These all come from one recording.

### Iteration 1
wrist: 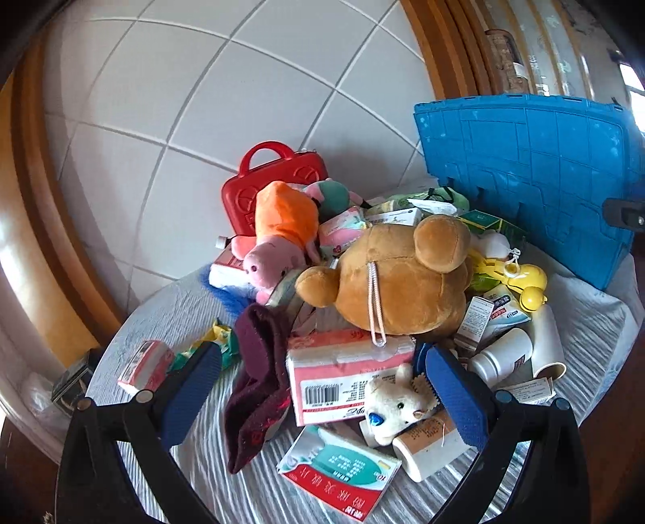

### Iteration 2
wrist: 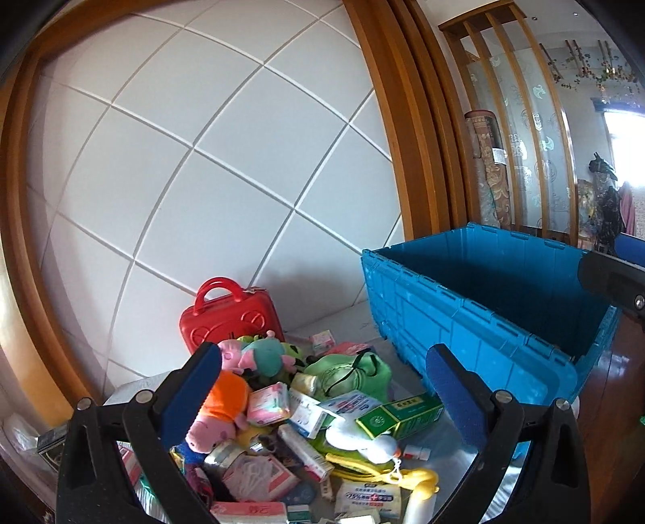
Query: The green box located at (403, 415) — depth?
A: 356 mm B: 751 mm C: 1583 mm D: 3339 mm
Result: A
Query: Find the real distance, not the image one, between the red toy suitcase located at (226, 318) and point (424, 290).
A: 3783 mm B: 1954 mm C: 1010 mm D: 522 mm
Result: D
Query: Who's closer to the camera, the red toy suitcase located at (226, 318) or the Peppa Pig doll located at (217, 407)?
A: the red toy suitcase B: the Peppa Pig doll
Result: B
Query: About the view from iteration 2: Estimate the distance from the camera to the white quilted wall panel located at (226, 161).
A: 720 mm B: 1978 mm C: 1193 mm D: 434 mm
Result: A
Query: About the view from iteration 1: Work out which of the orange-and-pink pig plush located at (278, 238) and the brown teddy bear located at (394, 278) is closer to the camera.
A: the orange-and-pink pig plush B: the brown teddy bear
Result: B
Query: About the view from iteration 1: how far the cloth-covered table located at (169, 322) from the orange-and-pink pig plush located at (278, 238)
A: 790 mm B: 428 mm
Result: B
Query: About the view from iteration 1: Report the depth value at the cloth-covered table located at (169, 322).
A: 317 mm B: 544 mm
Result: B
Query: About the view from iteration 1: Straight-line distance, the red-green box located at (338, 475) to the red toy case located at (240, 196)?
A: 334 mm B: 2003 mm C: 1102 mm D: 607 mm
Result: D
